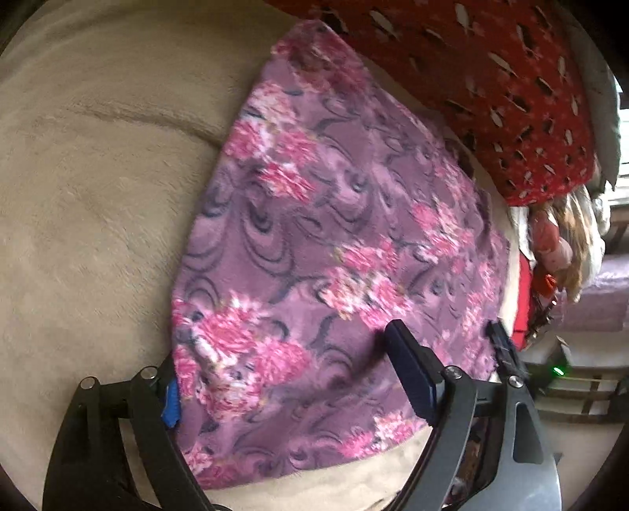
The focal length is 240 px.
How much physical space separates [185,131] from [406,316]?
0.546 feet

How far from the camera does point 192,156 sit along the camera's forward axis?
0.105m

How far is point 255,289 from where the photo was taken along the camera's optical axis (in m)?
0.095

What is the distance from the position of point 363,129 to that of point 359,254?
8.0 centimetres

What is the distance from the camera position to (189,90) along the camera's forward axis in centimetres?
10.1

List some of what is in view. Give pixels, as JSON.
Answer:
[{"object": "beige bed cover", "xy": [87, 204]}]

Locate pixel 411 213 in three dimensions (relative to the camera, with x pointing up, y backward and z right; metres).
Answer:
(0.033, -0.151, 0.071)

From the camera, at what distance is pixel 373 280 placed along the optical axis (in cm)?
12.6

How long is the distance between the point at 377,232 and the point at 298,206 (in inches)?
1.98

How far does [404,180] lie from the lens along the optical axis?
0.152 meters

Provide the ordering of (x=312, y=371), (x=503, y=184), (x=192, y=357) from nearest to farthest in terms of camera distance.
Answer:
(x=192, y=357) < (x=312, y=371) < (x=503, y=184)

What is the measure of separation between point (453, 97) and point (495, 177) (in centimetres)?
24.4

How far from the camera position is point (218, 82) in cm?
10.9

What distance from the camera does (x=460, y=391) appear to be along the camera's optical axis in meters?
0.062

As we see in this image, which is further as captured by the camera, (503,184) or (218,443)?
(503,184)

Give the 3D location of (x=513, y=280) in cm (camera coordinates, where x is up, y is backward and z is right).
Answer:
(-4.2, -39.1, 46.3)

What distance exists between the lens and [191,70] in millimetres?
100
